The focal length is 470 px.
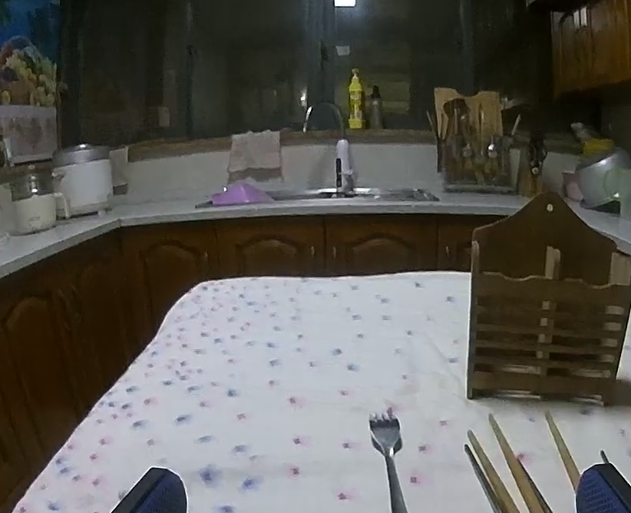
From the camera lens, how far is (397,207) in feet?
4.715

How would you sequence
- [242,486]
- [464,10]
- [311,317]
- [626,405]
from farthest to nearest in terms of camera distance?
[464,10] > [311,317] > [626,405] > [242,486]

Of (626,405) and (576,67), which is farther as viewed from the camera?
(576,67)

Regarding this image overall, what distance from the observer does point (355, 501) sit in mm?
276

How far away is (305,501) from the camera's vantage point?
278 millimetres

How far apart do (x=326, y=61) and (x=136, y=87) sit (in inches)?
36.87

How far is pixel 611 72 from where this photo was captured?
1.336m

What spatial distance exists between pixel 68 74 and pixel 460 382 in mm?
2493

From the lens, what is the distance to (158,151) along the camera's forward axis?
6.714ft

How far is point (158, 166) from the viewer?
6.742ft

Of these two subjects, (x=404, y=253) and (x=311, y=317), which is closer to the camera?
(x=311, y=317)

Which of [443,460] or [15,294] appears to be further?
[15,294]

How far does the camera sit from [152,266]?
1.560 m

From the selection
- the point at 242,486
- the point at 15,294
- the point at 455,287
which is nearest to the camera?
the point at 242,486

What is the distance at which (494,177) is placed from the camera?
5.807 feet

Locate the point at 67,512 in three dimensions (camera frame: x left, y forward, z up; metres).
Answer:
(0.180, 0.263, -0.167)

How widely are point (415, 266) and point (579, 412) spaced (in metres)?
1.138

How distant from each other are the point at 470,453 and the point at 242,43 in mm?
2177

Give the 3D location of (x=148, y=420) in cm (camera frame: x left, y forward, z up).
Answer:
(15.1, 38.3, -13.8)

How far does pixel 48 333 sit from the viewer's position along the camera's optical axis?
1129 mm

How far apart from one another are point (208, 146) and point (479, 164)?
1137mm

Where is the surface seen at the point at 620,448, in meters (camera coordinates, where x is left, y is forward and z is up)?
(-0.238, 0.293, -0.144)

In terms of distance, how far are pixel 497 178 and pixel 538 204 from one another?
4.843ft
